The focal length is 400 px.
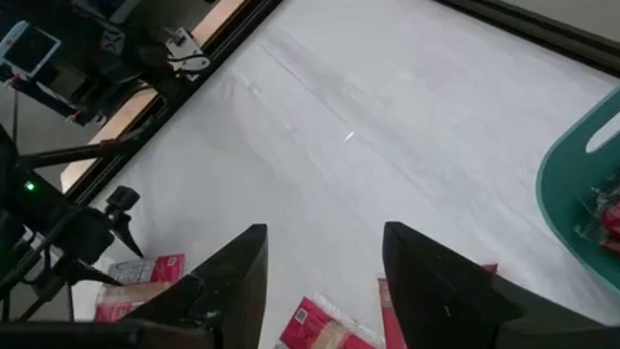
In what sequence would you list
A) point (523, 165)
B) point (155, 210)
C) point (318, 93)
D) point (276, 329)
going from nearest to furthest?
point (523, 165) → point (276, 329) → point (318, 93) → point (155, 210)

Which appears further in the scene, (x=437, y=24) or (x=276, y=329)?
(x=437, y=24)

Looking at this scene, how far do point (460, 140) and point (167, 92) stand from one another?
0.52 m

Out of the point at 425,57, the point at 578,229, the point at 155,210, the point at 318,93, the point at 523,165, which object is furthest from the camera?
the point at 155,210

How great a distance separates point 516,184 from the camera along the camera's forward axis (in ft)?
1.24

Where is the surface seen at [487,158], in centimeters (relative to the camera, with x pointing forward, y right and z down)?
(40.4, 17.3, -1.6)

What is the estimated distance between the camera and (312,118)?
0.55 meters

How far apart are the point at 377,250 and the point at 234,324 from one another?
367 millimetres

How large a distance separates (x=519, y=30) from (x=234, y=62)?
450mm

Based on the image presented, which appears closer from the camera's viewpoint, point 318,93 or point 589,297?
point 589,297

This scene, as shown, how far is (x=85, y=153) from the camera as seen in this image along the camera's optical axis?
69.1cm

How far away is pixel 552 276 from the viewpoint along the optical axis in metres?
0.33

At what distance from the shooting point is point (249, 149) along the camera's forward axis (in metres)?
0.59

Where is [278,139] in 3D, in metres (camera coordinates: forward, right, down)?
(0.563, -0.044, -0.049)

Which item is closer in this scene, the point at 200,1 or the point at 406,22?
the point at 406,22

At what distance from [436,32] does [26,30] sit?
7.924 ft

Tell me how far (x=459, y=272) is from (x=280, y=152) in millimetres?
483

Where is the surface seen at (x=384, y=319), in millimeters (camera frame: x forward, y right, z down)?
(374, 67, 133)

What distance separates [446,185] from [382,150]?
8.8 centimetres

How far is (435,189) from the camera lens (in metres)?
0.42

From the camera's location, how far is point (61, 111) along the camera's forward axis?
8.297 ft

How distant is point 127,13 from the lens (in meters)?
2.64

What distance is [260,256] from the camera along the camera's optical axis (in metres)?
0.09
